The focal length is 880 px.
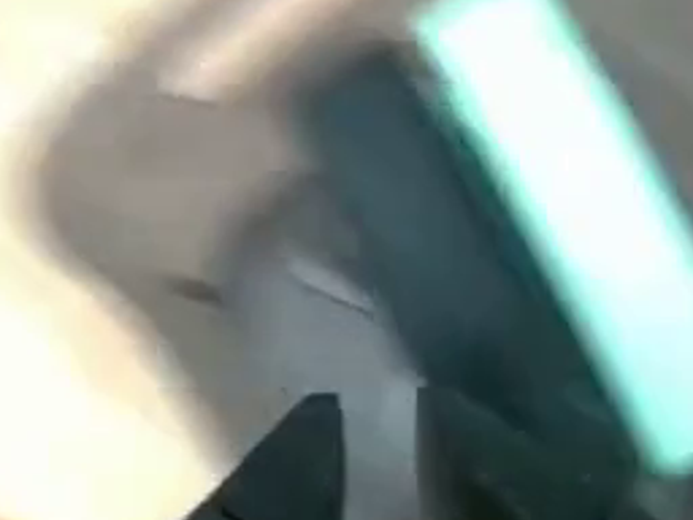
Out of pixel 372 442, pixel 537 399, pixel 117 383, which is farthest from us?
pixel 117 383

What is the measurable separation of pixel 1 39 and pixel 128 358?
125 mm

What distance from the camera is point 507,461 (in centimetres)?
8.3

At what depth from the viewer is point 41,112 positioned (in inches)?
11.20

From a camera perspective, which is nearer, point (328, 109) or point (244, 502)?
point (244, 502)

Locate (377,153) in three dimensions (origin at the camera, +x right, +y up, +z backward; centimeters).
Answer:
(0.6, 2.3, -19.1)

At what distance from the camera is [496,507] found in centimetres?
7.5

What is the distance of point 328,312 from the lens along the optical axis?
0.806 feet

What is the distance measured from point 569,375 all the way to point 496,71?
0.214 ft

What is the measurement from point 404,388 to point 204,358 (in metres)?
0.059

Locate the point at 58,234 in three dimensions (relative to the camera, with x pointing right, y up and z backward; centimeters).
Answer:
(-9.1, 0.8, -27.2)

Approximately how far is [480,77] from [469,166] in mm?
19

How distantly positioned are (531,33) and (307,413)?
0.121m

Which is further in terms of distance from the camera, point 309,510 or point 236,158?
point 236,158

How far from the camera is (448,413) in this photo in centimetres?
9.7

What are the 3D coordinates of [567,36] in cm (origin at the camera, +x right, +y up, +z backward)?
(4.7, 4.8, -19.1)

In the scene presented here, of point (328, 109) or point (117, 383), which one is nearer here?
point (328, 109)

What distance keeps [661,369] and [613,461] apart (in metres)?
0.021

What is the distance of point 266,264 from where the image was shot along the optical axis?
0.831 feet

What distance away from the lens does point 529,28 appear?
190mm

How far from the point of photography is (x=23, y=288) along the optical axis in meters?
0.270

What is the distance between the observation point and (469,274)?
18.3 cm

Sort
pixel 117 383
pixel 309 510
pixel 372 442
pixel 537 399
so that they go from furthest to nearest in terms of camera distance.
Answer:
pixel 117 383 > pixel 372 442 > pixel 537 399 > pixel 309 510
